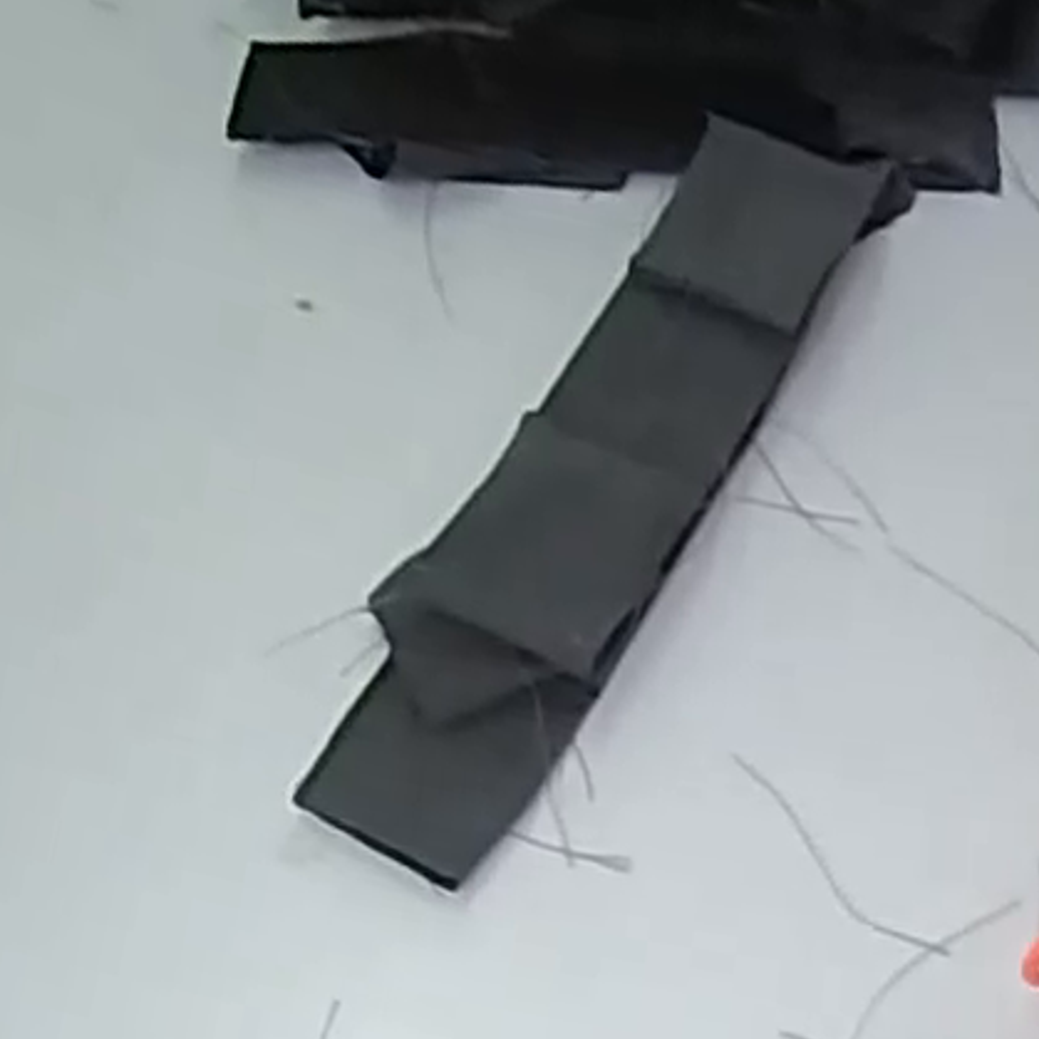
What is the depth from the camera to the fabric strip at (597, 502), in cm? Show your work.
Edge pixels: (797, 145), (368, 850)
Actual size across the view ≈ 18.9 cm
Apparent size = √((797 − 368)² + (850 − 145)²) = 825 px
Focal length ≈ 1720 px
Distance = focal length × actual size ÷ apparent size = 1720 × 18.9 ÷ 825 = 39.4 cm
